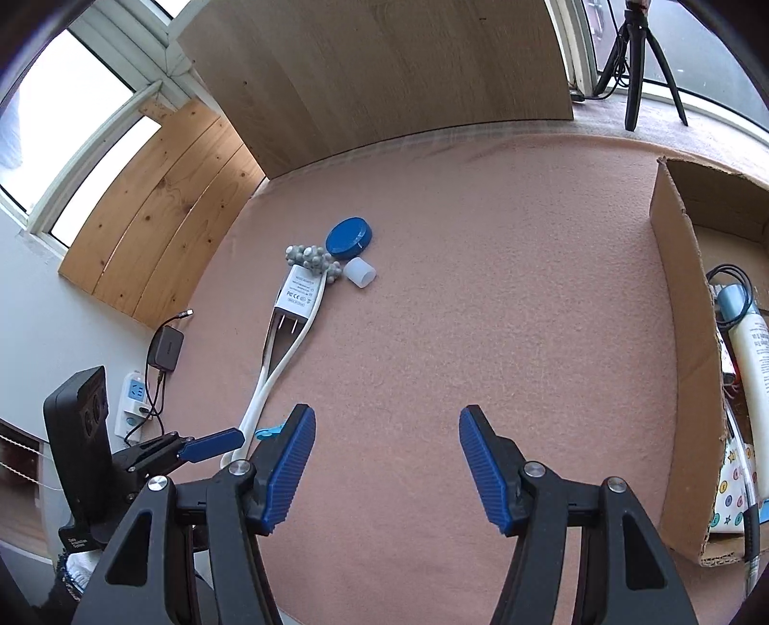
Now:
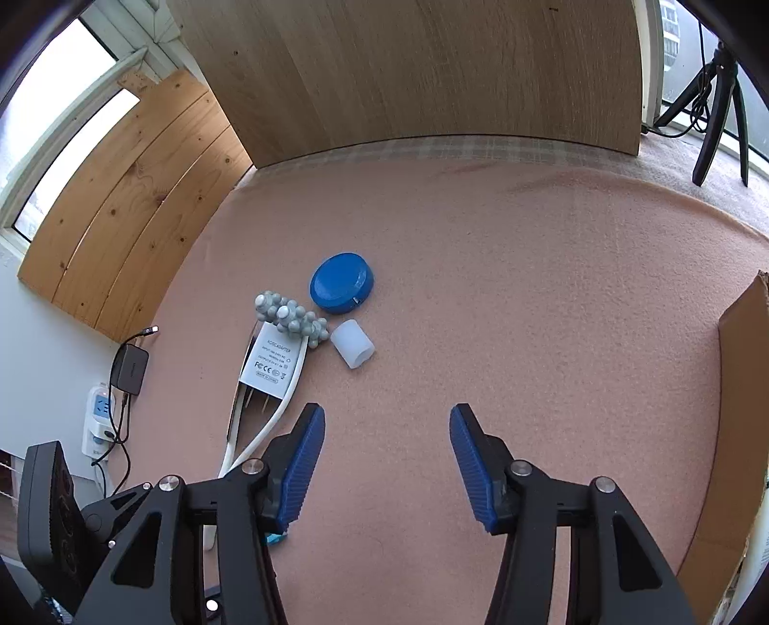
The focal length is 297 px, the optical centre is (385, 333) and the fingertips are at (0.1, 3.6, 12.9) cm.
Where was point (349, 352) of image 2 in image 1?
[357, 275]
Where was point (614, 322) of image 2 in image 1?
[551, 227]
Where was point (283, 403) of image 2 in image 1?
[308, 322]
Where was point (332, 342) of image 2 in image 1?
[344, 274]
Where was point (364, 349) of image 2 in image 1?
[368, 270]
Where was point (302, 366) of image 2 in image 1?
[322, 293]
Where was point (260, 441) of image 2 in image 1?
[289, 355]
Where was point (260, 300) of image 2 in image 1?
[290, 250]
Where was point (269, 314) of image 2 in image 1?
[296, 258]
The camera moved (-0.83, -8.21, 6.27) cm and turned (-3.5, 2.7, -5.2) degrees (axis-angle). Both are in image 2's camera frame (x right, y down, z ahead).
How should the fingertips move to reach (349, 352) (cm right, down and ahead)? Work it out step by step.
Match in image 1: (357, 275)
Lens distortion: small
With the camera's turn undone = (357, 275) rotated by (3.5, -2.7, 5.2) degrees = (349, 253)
Parallax in y = 253 - 352 = -99 px
Pixels from centre = 253 - 333 = -80 px
Depth = (focal length * move down - pixels from centre * move ahead) / parallax = (297 * (-8.21) - (-80) * 6.27) / (-99) = (-2438.37 - (-501.6)) / (-99) = -1936.77 / (-99) = 19.6 cm
Right of the camera = (x - centre x) * depth / focal length = (349 - 385) * 19.6 / 297 = -2.4 cm
Down from the camera = (y - centre y) * depth / focal length = (352 - 333) * 19.6 / 297 = 1.3 cm
Offset = (right, down, depth) - fingertips = (-2.4, 1.3, 19.6) - (0.1, 3.6, 12.9) = (-2.5, -2.3, 6.7) cm
If I closed now, would that point be between the fingertips? no
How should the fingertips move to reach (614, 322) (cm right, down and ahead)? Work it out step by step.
Match in image 1: (551, 227)
Lens distortion: too large to triangulate
Estimated depth: about 14.6 cm
Right of the camera: about 14.4 cm
Down from the camera: about -0.7 cm
Offset = (right, down, depth) - fingertips = (14.4, -0.7, 14.6) - (0.1, 3.6, 12.9) = (14.3, -4.3, 1.7) cm
If I closed now, would that point be between the fingertips? no
